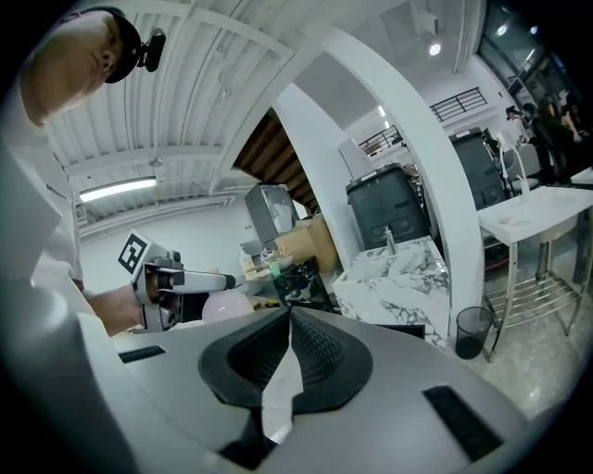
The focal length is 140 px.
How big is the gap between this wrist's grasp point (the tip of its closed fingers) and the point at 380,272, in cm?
87.6

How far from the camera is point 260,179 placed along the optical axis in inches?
106.95

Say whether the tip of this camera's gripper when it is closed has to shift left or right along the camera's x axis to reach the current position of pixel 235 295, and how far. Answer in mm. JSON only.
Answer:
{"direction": "left", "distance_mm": 83}

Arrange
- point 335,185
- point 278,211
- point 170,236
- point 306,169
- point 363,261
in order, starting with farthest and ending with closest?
point 170,236
point 278,211
point 335,185
point 306,169
point 363,261

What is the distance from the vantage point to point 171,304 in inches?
7.34

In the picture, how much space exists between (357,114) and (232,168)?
4.924m

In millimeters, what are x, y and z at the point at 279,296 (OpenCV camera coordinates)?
(-103, 406, 921)

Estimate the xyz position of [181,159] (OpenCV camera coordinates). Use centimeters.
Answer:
(-183.7, -127.3, 173.2)

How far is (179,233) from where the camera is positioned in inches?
104.95

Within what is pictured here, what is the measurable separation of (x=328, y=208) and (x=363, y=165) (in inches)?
50.70

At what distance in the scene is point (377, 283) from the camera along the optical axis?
47.8 centimetres

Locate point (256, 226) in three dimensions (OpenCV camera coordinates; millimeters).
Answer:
(-621, -188, 2232)

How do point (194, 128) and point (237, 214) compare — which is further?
point (237, 214)

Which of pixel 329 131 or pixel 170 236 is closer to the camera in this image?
pixel 329 131

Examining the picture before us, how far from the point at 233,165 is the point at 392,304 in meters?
2.939

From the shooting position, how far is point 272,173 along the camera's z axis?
2.591 metres

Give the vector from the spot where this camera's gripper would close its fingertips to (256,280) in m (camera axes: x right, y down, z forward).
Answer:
(-0.304, 0.298, 0.987)

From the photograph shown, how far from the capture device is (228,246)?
10.754 ft

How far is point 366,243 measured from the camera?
121.8 cm

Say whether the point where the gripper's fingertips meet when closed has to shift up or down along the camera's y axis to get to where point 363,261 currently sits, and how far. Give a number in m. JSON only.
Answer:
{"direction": "down", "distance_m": 0.099}

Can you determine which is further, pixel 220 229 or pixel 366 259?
pixel 220 229

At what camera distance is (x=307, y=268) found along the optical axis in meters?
1.159

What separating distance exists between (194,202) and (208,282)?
345.4cm

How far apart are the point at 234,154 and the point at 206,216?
1880mm

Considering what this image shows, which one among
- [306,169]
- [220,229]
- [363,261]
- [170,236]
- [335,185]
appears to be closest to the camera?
[363,261]

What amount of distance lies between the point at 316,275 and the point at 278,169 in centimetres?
217.5

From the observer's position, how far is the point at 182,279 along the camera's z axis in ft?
0.519
